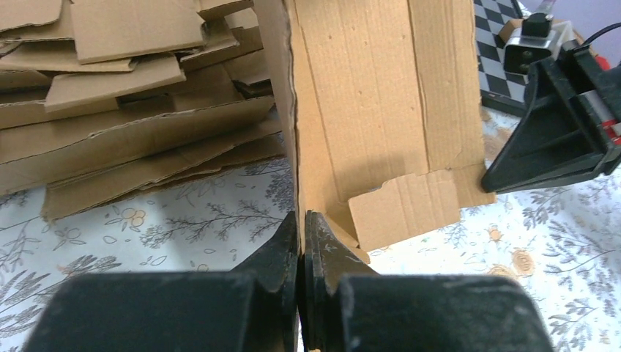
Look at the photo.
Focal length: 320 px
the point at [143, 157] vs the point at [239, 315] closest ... the point at [239, 315]
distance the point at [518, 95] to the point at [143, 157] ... 18.3 inches
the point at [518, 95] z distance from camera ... 16.9 inches
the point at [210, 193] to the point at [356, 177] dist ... 4.8 inches
